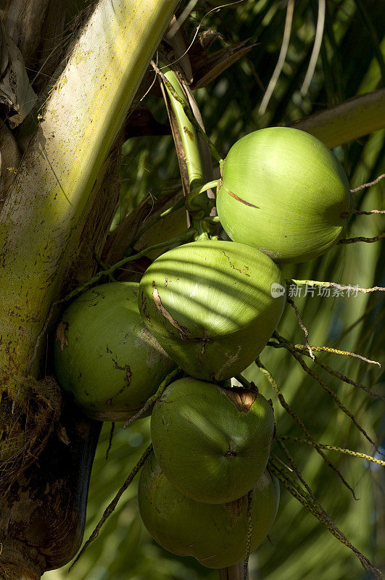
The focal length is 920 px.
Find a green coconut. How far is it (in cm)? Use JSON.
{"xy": [212, 305], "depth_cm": 124.6}
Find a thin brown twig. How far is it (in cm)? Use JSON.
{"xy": [300, 422], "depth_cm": 136.9}
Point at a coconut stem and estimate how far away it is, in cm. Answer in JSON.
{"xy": [191, 152], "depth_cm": 152.8}
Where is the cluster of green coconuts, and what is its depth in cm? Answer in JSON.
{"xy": [207, 345], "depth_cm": 125.0}
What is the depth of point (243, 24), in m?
2.03
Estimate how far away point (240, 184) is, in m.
1.34
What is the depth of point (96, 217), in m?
1.53
